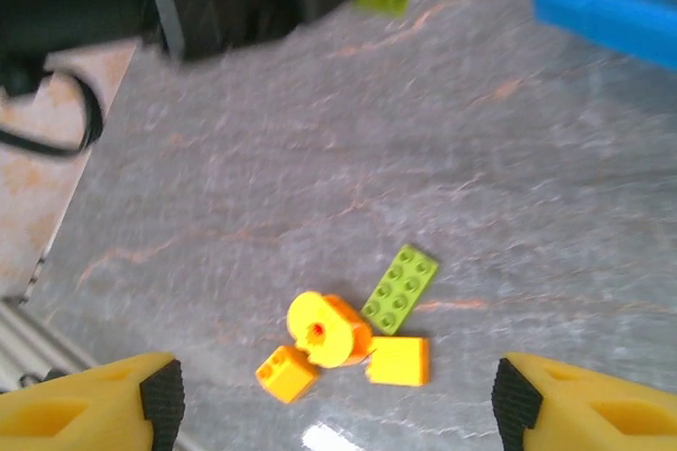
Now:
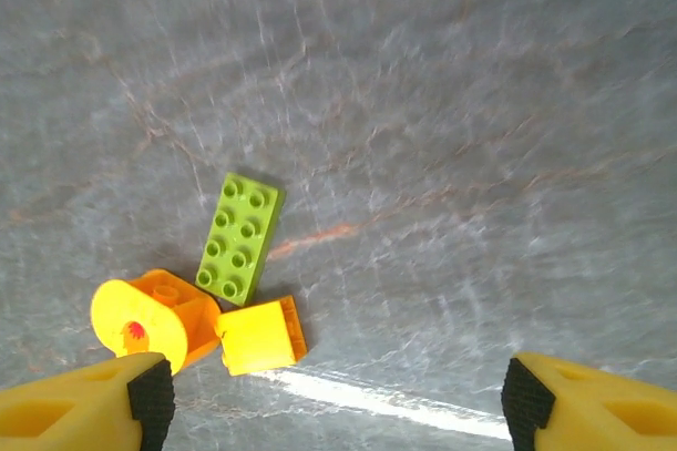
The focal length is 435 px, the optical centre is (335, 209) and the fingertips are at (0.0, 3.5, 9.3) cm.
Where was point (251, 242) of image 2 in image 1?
[409, 294]
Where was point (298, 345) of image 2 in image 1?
[424, 375]
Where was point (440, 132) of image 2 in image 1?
[562, 256]
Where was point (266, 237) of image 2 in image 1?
[420, 294]
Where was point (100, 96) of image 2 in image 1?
[325, 172]
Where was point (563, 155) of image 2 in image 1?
[653, 294]
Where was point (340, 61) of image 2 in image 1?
[501, 192]
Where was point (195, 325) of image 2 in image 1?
[356, 338]
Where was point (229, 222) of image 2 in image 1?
[398, 276]
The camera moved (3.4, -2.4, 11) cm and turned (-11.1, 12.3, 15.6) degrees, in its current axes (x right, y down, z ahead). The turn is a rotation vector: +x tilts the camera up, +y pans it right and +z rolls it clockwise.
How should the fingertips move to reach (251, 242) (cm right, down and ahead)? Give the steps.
Same point in image 1: (409, 294)
Lens distortion: small
Corrected for the turn = (409, 294) rotated by (11.1, -12.3, -15.6) degrees = (324, 199)
Parallax in x = 324 − 251 = 73 px
Pixels from centre = 324 − 335 = -11 px
Depth = (focal length × move right − pixels from centre × move ahead) / parallax = (435 × 3.4 − (-11) × 11) / 73 = (1479 − (-121)) / 73 = 1600 / 73 = 21.9 cm
Right of the camera = (x − centre x) × depth / focal length = (251 − 335) × 21.9 / 435 = -4.2 cm
Down from the camera = (y − centre y) × depth / focal length = (242 − 209) × 21.9 / 435 = 1.7 cm
From the fingertips = (right, down, depth) − fingertips = (-4.2, 1.7, 21.9) − (0.0, 3.5, 9.3) = (-4.2, -1.8, 12.6) cm
Is that point where the fingertips would close? no
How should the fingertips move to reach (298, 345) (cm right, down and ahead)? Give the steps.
Same point in image 1: (424, 375)
Lens distortion: small
Corrected for the turn = (424, 375) rotated by (11.1, -12.3, -15.6) degrees = (355, 266)
Parallax in y = 266 − 345 = -79 px
Pixels from centre = 266 − 209 = 57 px
Depth = (focal length × move down − pixels from centre × move ahead) / parallax = (435 × (-2.4) − 57 × 11) / (-79) = (-1044 − 627) / (-79) = -1671 / (-79) = 21.2 cm
Right of the camera = (x − centre x) × depth / focal length = (298 − 335) × 21.2 / 435 = -1.8 cm
Down from the camera = (y − centre y) × depth / focal length = (345 − 209) × 21.2 / 435 = 6.6 cm
From the fingertips = (right, down, depth) − fingertips = (-1.8, 6.6, 21.2) − (0.0, 3.5, 9.3) = (-1.8, 3.1, 11.9) cm
Is that point where the fingertips would close? no
